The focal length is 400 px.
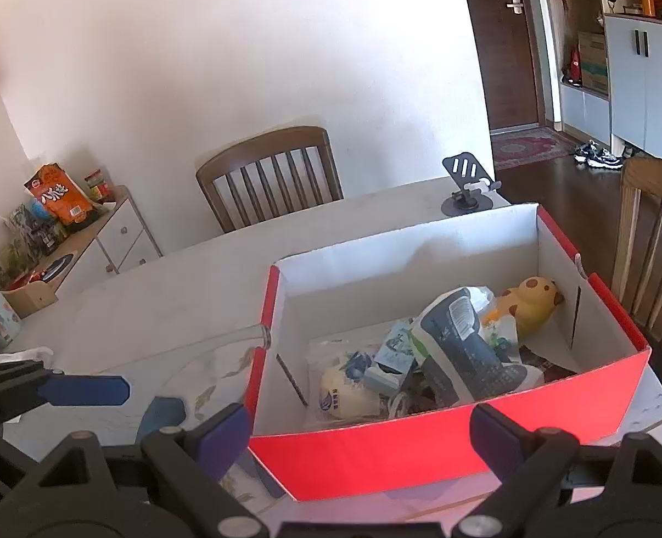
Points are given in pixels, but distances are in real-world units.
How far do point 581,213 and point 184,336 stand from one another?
1.969 meters

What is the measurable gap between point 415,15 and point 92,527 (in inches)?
54.44

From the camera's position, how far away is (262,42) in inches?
44.30

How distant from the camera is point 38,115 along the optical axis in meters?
1.125

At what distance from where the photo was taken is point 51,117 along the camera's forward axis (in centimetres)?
114.1

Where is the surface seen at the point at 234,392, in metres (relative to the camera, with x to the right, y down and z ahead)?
(-0.109, 0.135, 0.433)

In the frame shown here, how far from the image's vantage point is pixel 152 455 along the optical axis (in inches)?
3.05

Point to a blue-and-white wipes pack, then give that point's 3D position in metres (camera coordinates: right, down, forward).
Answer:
[464, 345], at (0.089, 0.050, 0.261)

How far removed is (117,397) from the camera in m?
0.192

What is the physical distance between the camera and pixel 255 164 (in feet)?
4.377

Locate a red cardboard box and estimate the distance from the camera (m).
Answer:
(426,449), 0.246 m

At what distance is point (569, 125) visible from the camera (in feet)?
8.332

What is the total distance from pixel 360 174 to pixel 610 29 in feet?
6.051

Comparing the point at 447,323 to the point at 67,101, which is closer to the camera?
the point at 447,323

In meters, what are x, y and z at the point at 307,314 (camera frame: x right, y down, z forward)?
(-0.026, 0.050, 0.446)

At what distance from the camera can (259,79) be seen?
119.2cm

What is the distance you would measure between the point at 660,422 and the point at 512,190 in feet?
6.924

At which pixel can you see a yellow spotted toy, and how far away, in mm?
(527, 301), 344 mm

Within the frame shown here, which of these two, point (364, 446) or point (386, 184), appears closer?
point (364, 446)

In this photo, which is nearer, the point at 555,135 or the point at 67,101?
the point at 67,101

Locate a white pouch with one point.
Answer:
[341,394]

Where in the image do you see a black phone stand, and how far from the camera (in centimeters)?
[464,179], 56.6 centimeters
